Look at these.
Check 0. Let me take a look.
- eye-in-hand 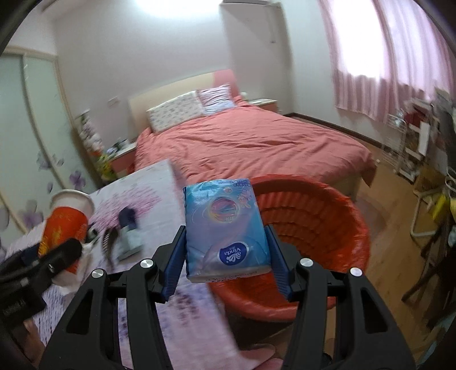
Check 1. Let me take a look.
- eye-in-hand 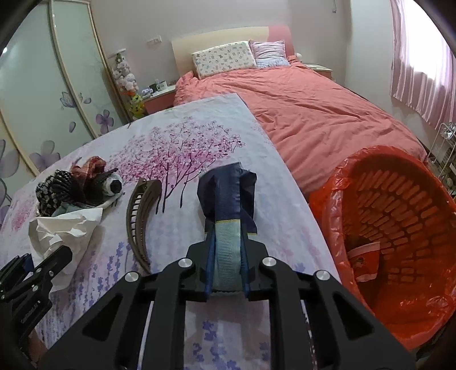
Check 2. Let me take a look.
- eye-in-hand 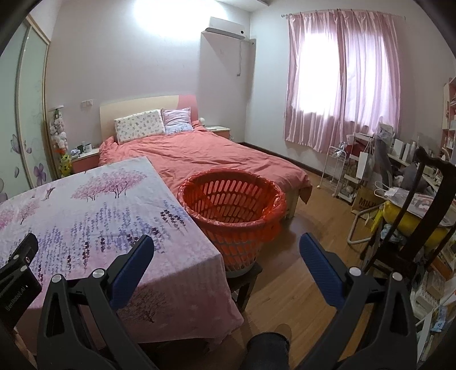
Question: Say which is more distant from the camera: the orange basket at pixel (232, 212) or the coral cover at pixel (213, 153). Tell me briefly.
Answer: I think the coral cover.

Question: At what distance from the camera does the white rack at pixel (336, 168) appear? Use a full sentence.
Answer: The camera is 6.9 feet from the white rack at pixel (336, 168).

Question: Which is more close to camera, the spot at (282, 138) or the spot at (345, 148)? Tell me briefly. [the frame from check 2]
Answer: The spot at (345, 148), by the look of it.

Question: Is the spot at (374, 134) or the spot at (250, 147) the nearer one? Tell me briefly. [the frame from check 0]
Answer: The spot at (250, 147) is closest.

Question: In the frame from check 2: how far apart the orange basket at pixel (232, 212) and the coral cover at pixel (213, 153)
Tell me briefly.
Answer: Around 3.3 feet, point to point.

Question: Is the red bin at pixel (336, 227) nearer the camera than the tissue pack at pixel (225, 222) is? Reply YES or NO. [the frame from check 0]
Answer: NO

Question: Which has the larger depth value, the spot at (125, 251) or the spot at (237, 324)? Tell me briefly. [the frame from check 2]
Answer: the spot at (237, 324)

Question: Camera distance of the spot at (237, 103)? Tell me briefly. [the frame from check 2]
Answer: Maybe 10.1 feet.

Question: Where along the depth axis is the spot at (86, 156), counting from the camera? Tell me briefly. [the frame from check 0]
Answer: Around 6.0 feet.

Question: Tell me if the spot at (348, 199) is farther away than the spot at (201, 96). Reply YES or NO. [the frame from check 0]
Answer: NO

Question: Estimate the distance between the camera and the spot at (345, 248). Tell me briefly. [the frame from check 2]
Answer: It's 3.8 feet away.

